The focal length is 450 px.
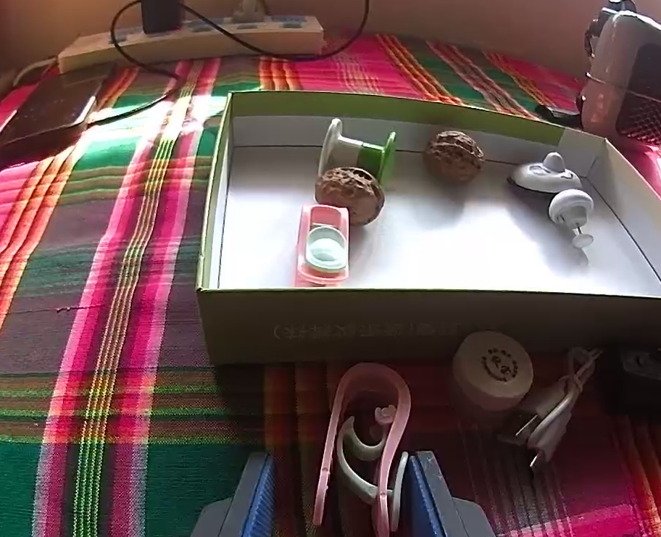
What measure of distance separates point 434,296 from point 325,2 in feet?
1.545

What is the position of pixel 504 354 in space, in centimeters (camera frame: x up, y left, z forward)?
(-2.6, -5.7, 13.5)

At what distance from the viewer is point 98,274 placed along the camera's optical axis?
0.170m

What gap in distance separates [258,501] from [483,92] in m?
0.398

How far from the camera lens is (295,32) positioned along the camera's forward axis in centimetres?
37.7

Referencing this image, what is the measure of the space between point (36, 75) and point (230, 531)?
48.5 cm

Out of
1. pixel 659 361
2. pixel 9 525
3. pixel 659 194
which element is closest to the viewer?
pixel 9 525

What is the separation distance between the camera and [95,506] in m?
0.104

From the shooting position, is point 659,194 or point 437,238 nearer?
point 437,238

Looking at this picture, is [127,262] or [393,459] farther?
[127,262]

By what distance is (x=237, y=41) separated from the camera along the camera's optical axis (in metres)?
0.367

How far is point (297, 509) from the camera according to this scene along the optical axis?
4.40 inches

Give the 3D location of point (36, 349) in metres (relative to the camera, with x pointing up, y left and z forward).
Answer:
(-0.025, 0.111, 0.140)

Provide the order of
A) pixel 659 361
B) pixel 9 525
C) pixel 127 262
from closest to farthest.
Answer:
1. pixel 9 525
2. pixel 659 361
3. pixel 127 262

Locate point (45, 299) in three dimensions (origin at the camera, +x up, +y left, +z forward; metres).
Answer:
(-0.008, 0.118, 0.158)

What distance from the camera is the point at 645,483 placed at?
4.80 inches

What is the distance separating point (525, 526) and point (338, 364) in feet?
0.269

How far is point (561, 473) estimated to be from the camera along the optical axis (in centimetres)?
12.5

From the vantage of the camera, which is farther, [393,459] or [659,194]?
[659,194]

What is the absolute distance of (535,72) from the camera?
490mm

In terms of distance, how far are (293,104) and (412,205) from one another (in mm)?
83

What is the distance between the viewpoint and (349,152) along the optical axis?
203 millimetres

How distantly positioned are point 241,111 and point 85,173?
0.308 ft
